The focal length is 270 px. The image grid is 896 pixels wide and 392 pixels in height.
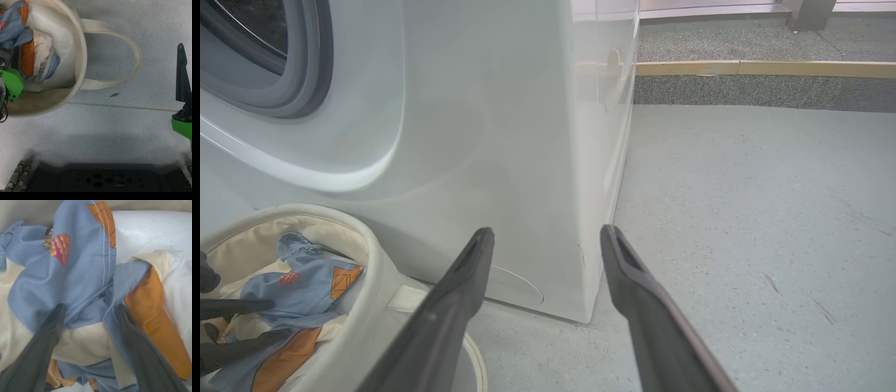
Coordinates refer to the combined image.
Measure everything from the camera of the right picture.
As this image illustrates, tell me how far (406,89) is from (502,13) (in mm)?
79

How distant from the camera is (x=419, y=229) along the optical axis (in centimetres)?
28.8

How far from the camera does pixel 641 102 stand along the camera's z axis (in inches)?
30.54

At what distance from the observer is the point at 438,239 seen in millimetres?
291

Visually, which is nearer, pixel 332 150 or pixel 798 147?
pixel 332 150

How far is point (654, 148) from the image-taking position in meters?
0.652

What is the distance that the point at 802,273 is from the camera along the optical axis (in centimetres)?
38.6

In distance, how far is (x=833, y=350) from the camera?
0.308 meters

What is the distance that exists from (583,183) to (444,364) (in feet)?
0.463

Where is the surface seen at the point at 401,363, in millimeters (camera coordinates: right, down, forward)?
(-31, 35, 55)

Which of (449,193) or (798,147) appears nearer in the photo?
(449,193)

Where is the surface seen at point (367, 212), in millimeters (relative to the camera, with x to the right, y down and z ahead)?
(-203, 18, 297)

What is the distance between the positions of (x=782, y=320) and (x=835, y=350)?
0.060 m

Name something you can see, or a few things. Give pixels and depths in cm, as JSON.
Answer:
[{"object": "washing machine", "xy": [503, 137], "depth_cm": 15.8}]

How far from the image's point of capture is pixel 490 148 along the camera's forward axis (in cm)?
16.8

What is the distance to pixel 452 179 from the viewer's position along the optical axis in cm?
20.4

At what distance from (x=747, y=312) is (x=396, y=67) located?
1.570 feet

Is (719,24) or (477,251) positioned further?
(719,24)
